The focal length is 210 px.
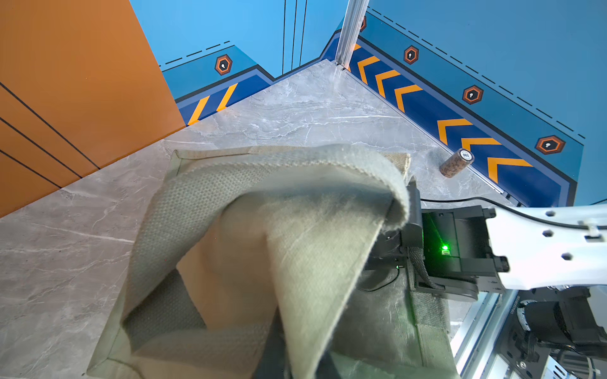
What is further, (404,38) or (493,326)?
(404,38)

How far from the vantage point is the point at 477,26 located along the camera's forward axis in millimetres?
497

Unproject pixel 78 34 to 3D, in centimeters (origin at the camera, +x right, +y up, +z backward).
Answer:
(-32.6, 21.2, -31.6)

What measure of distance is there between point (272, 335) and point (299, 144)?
51.5 cm

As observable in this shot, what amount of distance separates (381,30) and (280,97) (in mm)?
374

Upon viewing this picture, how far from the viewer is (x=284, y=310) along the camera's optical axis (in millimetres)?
73

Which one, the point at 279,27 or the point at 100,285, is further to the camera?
the point at 279,27

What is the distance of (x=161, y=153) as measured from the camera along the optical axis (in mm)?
503

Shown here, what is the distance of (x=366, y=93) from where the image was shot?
2.274ft

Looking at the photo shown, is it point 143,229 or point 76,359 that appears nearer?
point 143,229

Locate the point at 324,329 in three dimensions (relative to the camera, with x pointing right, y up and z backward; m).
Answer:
(0.009, -0.043, -0.067)

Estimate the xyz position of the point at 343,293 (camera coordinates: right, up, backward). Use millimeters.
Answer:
(16, -34, -72)

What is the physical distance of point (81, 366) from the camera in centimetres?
31.9

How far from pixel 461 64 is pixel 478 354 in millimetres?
617

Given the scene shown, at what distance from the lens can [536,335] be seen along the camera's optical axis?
0.389 metres

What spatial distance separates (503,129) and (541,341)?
446mm

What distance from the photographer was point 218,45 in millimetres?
470

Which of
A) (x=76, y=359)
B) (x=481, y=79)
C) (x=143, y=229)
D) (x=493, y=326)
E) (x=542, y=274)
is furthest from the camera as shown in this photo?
(x=481, y=79)

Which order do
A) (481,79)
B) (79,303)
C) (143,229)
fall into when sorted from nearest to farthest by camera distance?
(143,229)
(79,303)
(481,79)

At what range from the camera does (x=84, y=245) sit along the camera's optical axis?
1.298 feet

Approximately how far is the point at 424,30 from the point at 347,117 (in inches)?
11.45

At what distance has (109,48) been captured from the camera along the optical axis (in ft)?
1.148

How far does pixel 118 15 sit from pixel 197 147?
25.2cm
